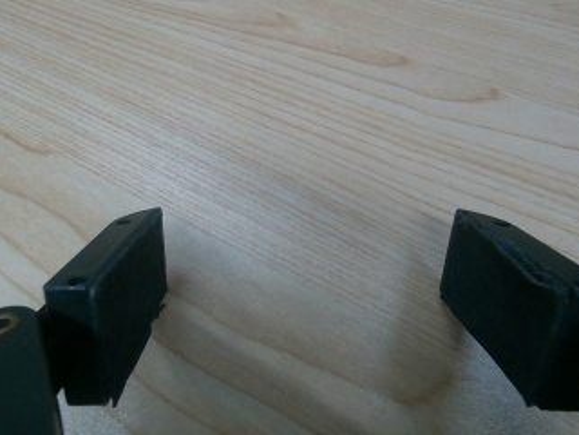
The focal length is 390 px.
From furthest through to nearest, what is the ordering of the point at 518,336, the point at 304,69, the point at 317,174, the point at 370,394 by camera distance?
the point at 304,69
the point at 317,174
the point at 370,394
the point at 518,336

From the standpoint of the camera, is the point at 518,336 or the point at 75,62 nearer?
the point at 518,336

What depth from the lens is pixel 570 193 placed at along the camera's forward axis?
0.122m

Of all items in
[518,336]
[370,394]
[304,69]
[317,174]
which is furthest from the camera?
[304,69]

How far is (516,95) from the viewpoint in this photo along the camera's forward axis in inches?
5.55

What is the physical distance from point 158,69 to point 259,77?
0.037m

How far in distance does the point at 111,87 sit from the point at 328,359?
0.379ft

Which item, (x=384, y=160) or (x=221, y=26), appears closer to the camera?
(x=384, y=160)

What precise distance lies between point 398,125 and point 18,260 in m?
0.122

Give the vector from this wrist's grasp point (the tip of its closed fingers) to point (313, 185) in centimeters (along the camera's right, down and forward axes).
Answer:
(0.5, -1.6, 0.7)

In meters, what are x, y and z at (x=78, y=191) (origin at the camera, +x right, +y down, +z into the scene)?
(-0.064, -0.008, 0.115)

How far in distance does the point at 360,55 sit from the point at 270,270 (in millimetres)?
91

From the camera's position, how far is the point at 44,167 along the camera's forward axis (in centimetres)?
11.9

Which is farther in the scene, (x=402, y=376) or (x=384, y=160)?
(x=384, y=160)

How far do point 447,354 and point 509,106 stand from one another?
9.0cm

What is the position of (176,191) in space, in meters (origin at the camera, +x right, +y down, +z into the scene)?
(-0.034, -0.008, 0.117)

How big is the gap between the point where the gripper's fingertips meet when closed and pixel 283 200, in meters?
0.013

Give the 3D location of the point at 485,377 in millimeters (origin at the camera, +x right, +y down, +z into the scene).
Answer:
(47, 38, 96)

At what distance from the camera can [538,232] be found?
0.379 feet

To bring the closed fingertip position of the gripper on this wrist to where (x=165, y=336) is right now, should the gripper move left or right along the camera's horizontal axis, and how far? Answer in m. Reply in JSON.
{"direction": "left", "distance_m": 0.033}

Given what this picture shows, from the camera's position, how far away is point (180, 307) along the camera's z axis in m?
0.101

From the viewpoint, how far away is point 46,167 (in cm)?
11.9

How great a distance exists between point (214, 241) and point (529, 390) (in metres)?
0.077

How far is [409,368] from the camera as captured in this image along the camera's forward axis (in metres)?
0.097

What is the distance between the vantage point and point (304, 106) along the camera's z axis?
13.5cm

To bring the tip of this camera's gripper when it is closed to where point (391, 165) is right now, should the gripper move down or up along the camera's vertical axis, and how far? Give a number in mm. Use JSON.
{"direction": "up", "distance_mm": 22}

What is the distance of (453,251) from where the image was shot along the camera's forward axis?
8.8 centimetres
